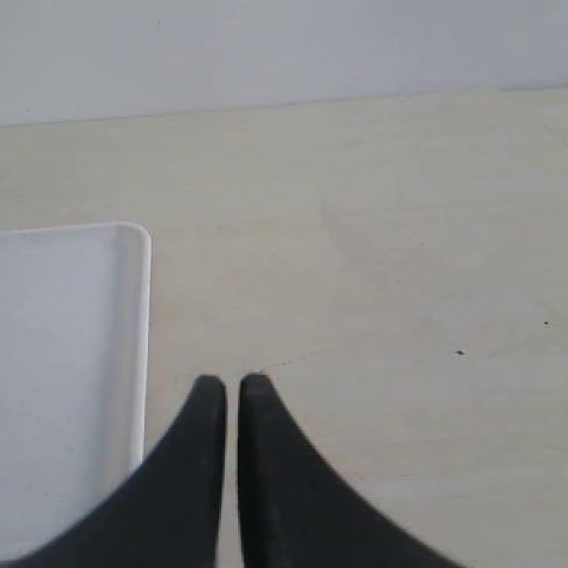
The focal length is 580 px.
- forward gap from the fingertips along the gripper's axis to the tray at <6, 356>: 21.7 centimetres.
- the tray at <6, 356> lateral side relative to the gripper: Left.
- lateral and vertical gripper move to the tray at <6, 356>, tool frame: 14.0 centimetres to the left, 11.0 centimetres down.
